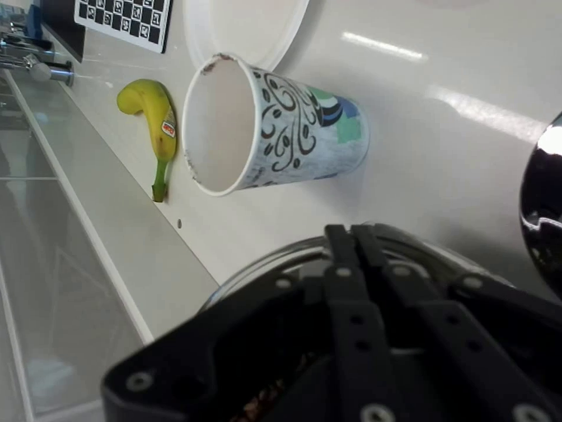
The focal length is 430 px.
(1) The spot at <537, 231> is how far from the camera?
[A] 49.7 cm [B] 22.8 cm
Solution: B
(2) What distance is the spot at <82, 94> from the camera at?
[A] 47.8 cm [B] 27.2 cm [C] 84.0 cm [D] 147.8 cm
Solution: C
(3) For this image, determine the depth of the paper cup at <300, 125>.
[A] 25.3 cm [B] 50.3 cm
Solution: A
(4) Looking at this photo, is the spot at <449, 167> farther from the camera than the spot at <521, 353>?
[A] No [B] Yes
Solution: B
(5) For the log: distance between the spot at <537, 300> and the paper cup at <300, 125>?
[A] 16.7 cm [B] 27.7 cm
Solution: A
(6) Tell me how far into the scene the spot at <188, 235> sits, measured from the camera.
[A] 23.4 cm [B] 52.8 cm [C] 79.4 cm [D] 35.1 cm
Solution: B
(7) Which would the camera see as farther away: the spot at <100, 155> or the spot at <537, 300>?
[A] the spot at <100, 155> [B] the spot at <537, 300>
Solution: A
